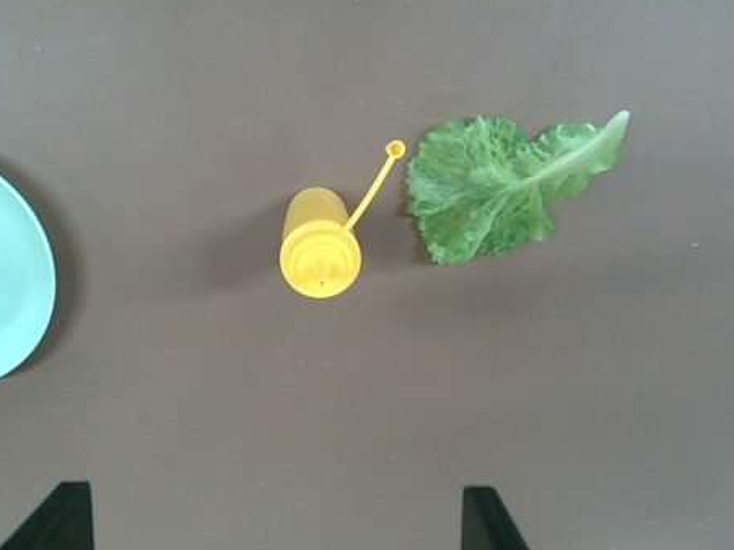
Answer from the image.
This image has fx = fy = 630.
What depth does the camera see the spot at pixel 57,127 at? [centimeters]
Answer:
Around 46.3 cm.
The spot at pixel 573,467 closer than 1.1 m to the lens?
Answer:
Yes.
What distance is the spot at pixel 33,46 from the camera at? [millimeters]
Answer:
The depth is 446 mm.
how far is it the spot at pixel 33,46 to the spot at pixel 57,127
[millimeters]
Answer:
60 mm or so.
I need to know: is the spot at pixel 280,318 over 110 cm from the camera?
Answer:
No.
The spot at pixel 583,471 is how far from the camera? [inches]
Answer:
About 23.5 in from the camera.
